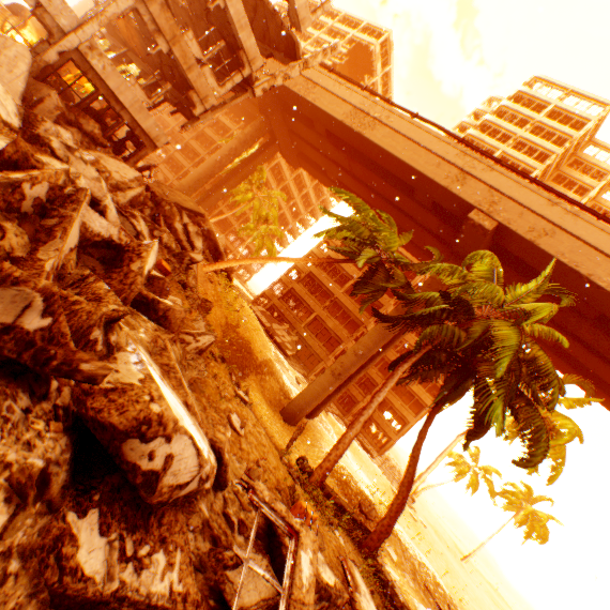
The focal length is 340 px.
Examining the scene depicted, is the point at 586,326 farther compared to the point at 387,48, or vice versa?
the point at 387,48

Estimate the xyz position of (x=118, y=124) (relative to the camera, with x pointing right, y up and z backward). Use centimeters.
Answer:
(-820, 792, -1465)

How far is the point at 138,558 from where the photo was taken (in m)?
3.09

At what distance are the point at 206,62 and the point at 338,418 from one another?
29.9 meters

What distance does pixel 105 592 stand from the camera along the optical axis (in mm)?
2740

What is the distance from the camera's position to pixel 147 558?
3164 millimetres

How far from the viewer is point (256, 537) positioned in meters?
5.47

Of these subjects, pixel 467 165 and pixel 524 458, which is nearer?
pixel 524 458

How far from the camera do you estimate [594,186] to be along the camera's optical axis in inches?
1666

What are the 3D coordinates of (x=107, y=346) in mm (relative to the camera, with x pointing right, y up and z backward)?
(-2027, -416, -3486)

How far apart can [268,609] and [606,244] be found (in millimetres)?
22341

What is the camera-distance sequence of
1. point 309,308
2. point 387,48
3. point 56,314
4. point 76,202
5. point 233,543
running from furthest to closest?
1. point 387,48
2. point 309,308
3. point 233,543
4. point 76,202
5. point 56,314

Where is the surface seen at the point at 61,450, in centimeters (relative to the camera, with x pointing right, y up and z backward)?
(-197, -117, -276)

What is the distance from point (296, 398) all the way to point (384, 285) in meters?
10.9

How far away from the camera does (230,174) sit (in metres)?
36.2

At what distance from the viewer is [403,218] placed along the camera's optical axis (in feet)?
96.3

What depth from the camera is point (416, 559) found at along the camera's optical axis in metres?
20.8

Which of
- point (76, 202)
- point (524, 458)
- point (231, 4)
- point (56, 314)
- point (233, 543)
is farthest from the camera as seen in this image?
point (231, 4)

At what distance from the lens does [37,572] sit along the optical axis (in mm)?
2422

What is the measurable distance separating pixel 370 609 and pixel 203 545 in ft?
16.0

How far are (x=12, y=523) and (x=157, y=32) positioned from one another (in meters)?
17.0

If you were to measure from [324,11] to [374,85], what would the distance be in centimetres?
4693

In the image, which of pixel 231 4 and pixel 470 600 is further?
pixel 470 600
